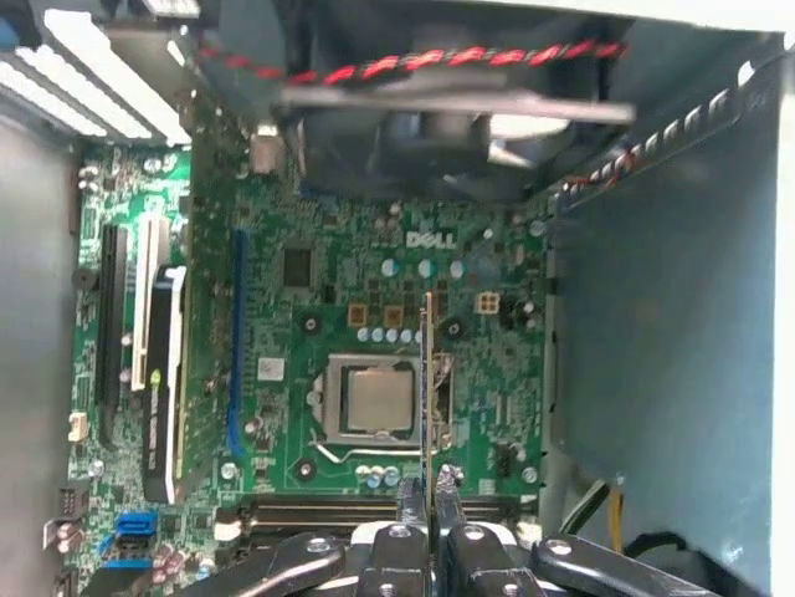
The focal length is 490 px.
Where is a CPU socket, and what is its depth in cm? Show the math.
Location: (370, 391)
Edge pixels: (367, 355), (367, 445)
Size in pixels = 445 - 355 = 90 px
Actual size ~ 4.6 cm
Depth = focal length * actual size / size in pixels = 490 * 4.6 / 90 = 25.0 cm
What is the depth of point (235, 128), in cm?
22.6
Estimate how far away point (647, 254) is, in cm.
18.6
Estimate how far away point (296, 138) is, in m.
0.157
